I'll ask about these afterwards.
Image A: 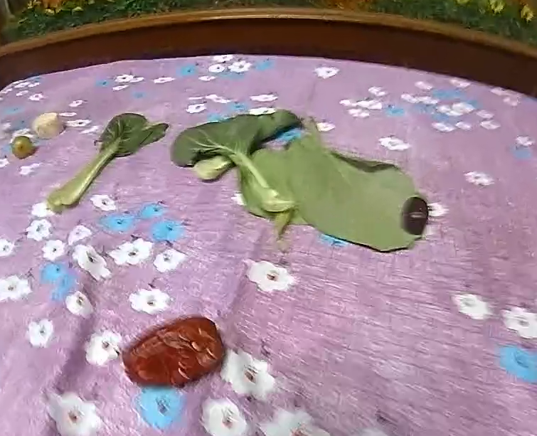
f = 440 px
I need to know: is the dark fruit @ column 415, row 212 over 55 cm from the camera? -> nope
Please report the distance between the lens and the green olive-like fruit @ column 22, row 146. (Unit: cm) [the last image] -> 37.9 cm
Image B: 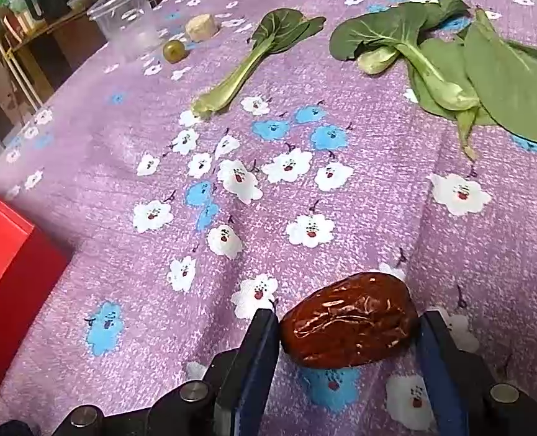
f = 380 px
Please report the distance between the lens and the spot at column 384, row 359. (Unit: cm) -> 11.2 cm
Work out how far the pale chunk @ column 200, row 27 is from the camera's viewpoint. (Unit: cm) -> 35.2 cm
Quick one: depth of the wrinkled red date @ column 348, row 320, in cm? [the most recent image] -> 10.9 cm
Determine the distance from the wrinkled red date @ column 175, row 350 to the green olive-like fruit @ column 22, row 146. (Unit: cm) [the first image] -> 31.6 cm
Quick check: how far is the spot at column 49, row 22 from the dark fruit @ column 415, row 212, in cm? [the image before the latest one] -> 136.5 cm
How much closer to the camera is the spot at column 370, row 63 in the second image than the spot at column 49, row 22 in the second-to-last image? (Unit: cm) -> 97.8 cm
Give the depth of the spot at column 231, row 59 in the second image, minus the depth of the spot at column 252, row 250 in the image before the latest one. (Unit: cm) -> 5.2 cm
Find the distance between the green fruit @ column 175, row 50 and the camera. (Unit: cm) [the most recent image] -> 33.6 cm
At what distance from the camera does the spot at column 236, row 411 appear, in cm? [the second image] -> 7.6 cm
